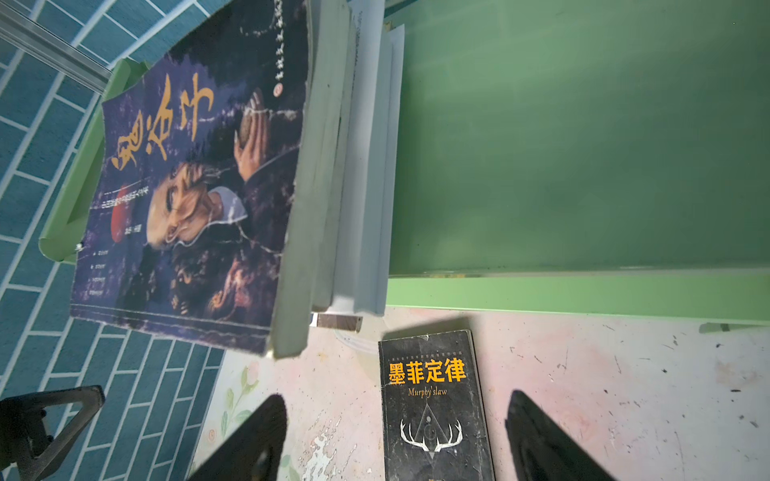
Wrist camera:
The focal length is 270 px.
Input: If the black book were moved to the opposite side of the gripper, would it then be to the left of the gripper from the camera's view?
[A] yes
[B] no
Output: A
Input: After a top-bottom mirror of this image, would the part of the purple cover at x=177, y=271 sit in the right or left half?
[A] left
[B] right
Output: A
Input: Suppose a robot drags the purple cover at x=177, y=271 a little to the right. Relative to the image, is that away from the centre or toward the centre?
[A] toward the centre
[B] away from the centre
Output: A
